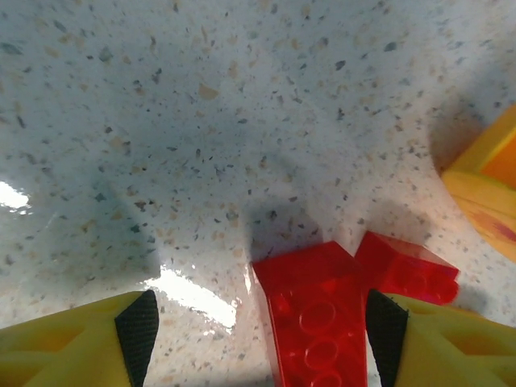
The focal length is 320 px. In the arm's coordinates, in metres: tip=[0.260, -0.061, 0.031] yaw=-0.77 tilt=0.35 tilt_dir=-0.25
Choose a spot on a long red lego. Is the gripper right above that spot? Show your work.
Long red lego: pixel (319, 314)
Spot straight below the gripper: (259, 302)
Gap right in the picture ≈ 0.020 m
Gap up in the picture ≈ -0.007 m
Picture right, in the arm's axes = (cos(yaw), sin(yaw)) = (cos(-0.77), sin(-0.77)) = (0.718, -0.696)
Picture up, in the arm's axes = (-sin(yaw), cos(yaw)) = (0.696, 0.718)
Move = gap right · picture right + gap up · picture up = 0.020 · (0.718, -0.696) + (-0.007) · (0.696, 0.718) = (0.009, -0.019) m
Target = tip + move = (0.260, -0.061) + (0.009, -0.019) = (0.269, -0.080) m
Distance to move = √(0.009² + (-0.019)²) = 0.021 m
Lined up (within 0.02 m)? 0.021 ≥ 0.02, so no
